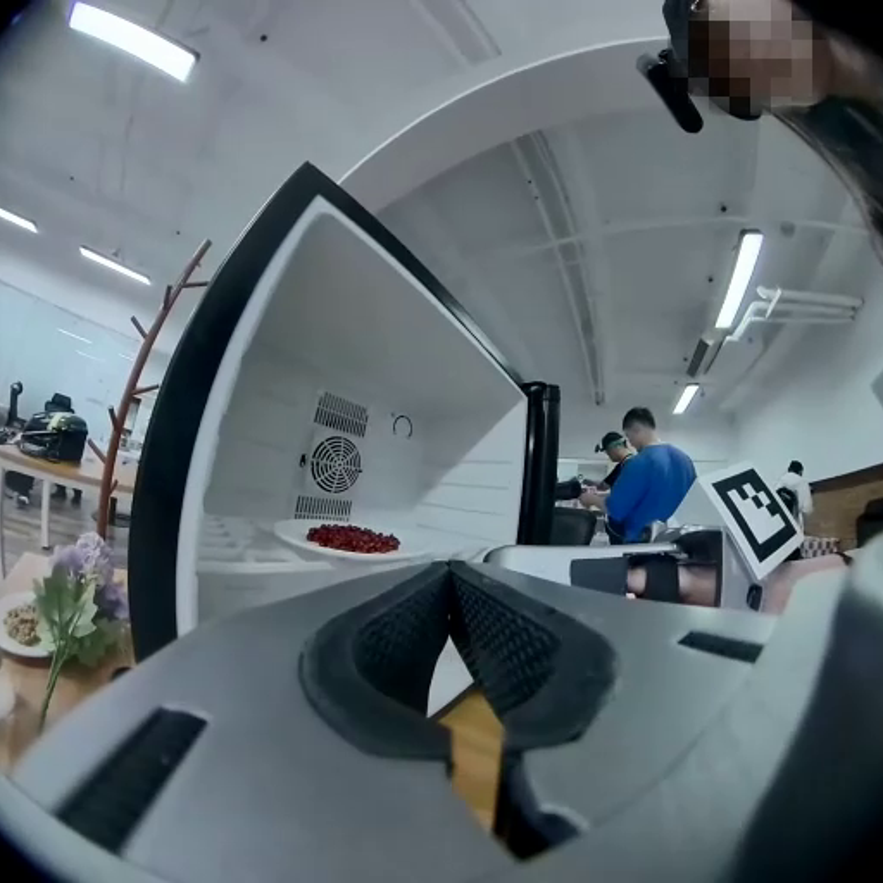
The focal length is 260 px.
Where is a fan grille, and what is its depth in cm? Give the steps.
Position in the image: (337, 461)
Endpoints: (336, 435), (336, 494)
Size in pixels = 494 − 435 = 59 px
True size ≈ 8.4 cm
Depth = focal length × true size ÷ size in pixels = 260 × 8.4 ÷ 59 = 37.0 cm
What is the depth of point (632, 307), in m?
2.531
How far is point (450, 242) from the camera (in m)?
2.229
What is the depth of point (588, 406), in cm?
512.8
